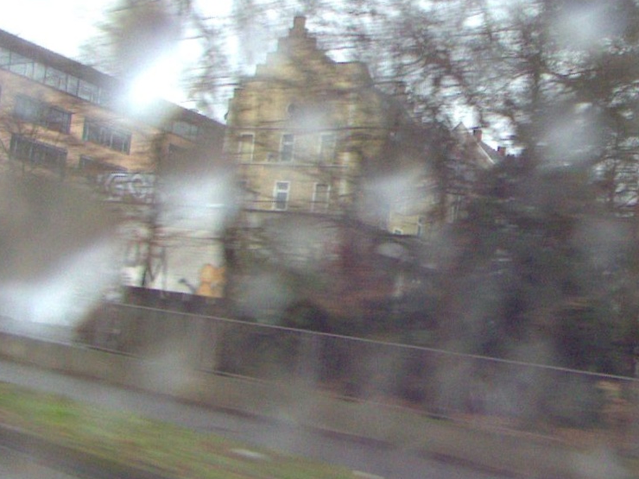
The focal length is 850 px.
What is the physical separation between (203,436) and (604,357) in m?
11.0

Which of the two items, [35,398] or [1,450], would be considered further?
[35,398]

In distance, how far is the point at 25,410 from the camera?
10189 millimetres

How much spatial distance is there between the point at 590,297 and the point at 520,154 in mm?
10643

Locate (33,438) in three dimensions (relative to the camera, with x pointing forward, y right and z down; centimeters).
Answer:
(878, -286, 194)

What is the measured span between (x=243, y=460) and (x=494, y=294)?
13014 mm

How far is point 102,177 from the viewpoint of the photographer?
54.9ft

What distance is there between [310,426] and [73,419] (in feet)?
10.5

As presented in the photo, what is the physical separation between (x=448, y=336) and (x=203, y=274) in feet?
70.4

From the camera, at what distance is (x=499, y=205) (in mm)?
18119

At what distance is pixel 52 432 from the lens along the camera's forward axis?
29.6ft

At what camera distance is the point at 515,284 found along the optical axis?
1761cm

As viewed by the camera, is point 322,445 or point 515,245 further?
point 515,245

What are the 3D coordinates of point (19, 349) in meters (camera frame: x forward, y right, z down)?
(16.66, -5.62, 2.04)

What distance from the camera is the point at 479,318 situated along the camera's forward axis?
1699 centimetres

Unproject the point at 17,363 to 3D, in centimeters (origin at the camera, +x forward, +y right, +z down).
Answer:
(1626, -553, 225)

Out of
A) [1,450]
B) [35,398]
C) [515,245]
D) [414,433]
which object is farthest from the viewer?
[515,245]

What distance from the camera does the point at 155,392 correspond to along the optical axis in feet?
45.3

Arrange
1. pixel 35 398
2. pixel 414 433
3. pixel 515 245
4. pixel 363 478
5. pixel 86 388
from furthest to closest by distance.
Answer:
pixel 515 245 > pixel 86 388 > pixel 35 398 > pixel 414 433 > pixel 363 478

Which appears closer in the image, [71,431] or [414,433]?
[71,431]

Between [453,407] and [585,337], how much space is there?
11003 mm

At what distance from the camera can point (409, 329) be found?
1976 centimetres

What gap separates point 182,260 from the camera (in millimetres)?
33304
